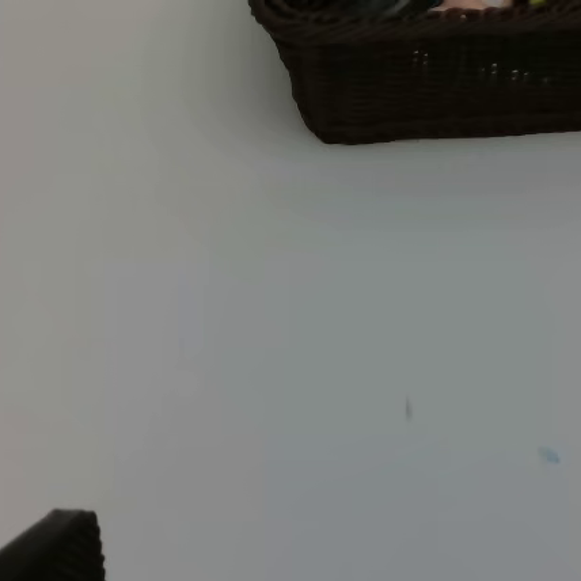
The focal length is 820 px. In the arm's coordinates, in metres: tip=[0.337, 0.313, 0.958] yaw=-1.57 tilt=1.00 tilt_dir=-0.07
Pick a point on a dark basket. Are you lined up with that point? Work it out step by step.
Dark basket: at (488, 83)
Spot straight below the gripper: below the picture
Gap right in the picture ≈ 0.095 m
Gap up in the picture ≈ 0.348 m
Picture right, in the arm's axes = (cos(yaw), sin(yaw)) = (cos(-1.57), sin(-1.57)) = (0.001, -1.000)
Picture up, in the arm's axes = (-sin(yaw), cos(yaw)) = (1.000, 0.001)
Move = gap right × picture right + gap up × picture up = 0.095 × (0.001, -1.000) + 0.348 × (1.000, 0.001) = (0.348, -0.095) m
Goal = tip + move = (0.337, 0.313) + (0.348, -0.095) = (0.685, 0.218) m
Length of the move = √(0.348² + (-0.095)²) = 0.361 m
Lined up (within 0.02 m)? 0.361 ≥ 0.02, so no
